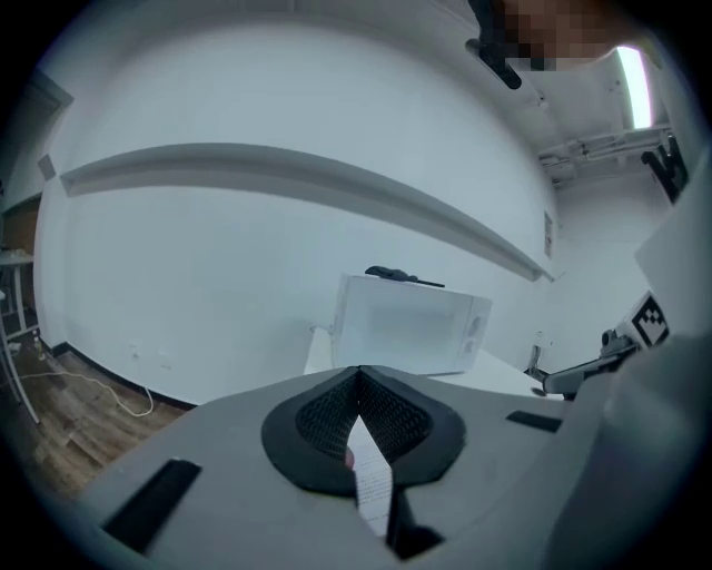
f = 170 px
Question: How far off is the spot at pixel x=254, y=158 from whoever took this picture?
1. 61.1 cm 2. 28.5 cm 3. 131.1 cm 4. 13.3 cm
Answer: 1.

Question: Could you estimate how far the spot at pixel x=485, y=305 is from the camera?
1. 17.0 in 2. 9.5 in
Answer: 1.

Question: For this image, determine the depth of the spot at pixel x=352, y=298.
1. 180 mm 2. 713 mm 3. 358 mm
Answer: 3.

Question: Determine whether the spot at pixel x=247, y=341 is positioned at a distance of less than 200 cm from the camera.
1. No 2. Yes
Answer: 2.

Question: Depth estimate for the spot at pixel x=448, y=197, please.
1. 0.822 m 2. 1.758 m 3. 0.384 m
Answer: 1.

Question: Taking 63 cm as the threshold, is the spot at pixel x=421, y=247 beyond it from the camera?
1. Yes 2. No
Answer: 1.

